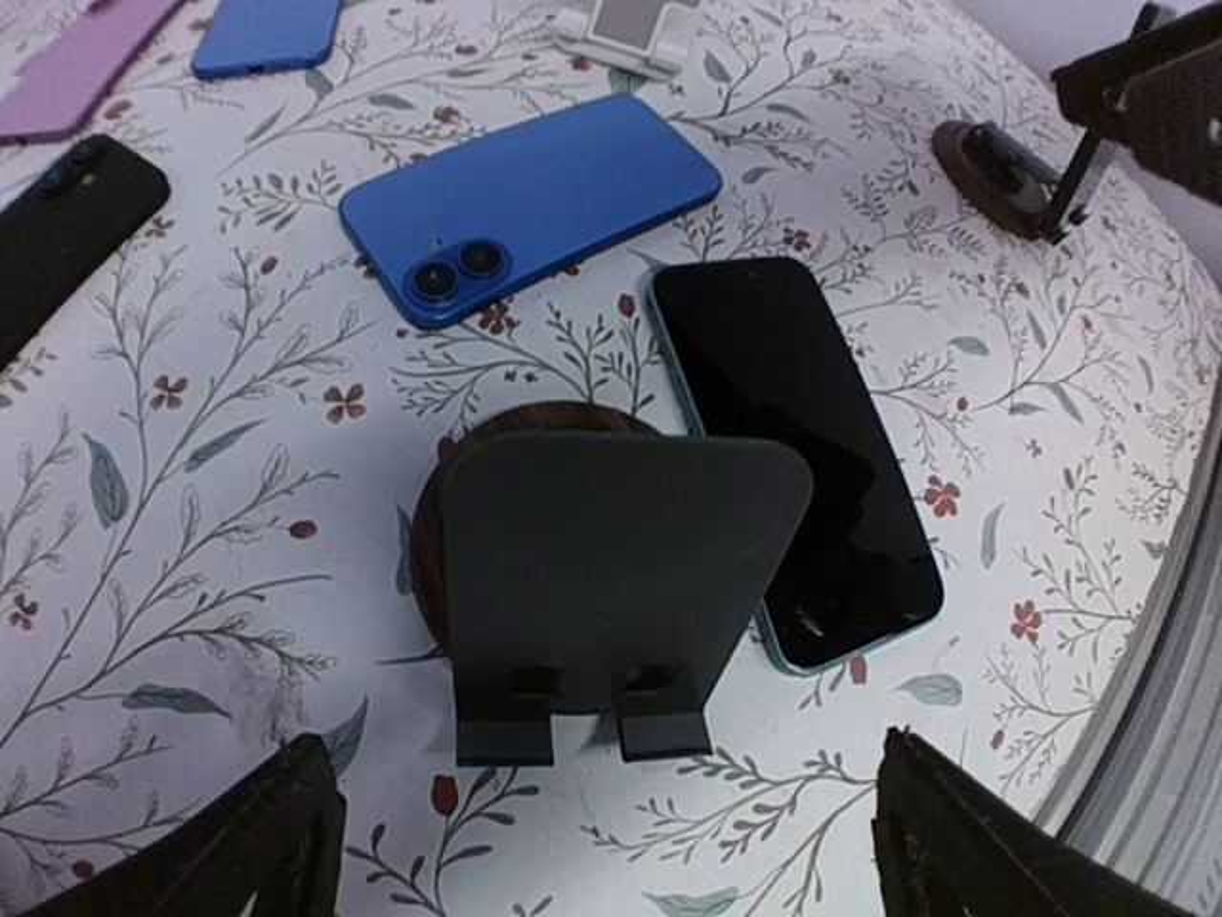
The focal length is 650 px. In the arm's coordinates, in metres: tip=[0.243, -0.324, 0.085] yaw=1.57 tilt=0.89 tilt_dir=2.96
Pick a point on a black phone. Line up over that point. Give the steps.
Black phone: pixel (69, 220)
Where the gripper would land: (549, 757)
Gap right in the picture ≈ -0.202 m
Gap up in the picture ≈ 0.168 m
Picture right, in the arm's axes = (cos(yaw), sin(yaw)) = (cos(1.57), sin(1.57)) = (0.001, 1.000)
Picture up, in the arm's axes = (-sin(yaw), cos(yaw)) = (-1.000, 0.001)
Move = gap right × picture right + gap up × picture up = -0.202 × (0.001, 1.000) + 0.168 × (-1.000, 0.001) = (-0.168, -0.202) m
Target = tip + move = (0.243, -0.324) + (-0.168, -0.202) = (0.075, -0.526) m
Length of the move = √((-0.168)² + (-0.202)²) = 0.263 m
Lined up already (within 0.02 m)? 0.263 ≥ 0.02, so no
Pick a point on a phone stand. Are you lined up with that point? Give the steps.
Phone stand: pixel (596, 568)
Where the gripper would land: (549, 757)
Gap right in the picture ≈ 0.002 m
Gap up in the picture ≈ 0.039 m
Picture right, in the arm's axes = (cos(yaw), sin(yaw)) = (cos(1.57), sin(1.57)) = (0.001, 1.000)
Picture up, in the arm's axes = (-sin(yaw), cos(yaw)) = (-1.000, 0.001)
Move = gap right × picture right + gap up × picture up = 0.002 × (0.001, 1.000) + 0.039 × (-1.000, 0.001) = (-0.039, 0.002) m
Target = tip + move = (0.243, -0.324) + (-0.039, 0.002) = (0.204, -0.322) m
Length of the move = √((-0.039)² + 0.002²) = 0.039 m
Lined up (within 0.02 m)? 0.039 ≥ 0.02, so no
